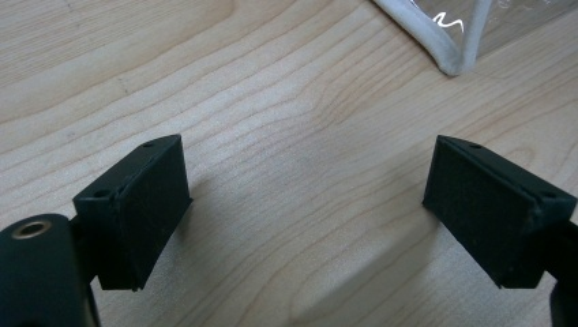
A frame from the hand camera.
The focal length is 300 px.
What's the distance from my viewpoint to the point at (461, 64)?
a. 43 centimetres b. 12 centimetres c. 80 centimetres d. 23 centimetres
b.

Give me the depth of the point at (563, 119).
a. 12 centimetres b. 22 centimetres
a.

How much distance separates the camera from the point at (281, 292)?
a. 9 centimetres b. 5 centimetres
a.

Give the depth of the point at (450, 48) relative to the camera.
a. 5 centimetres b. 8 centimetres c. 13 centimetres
c.

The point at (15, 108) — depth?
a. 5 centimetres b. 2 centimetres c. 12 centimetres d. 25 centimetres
c.

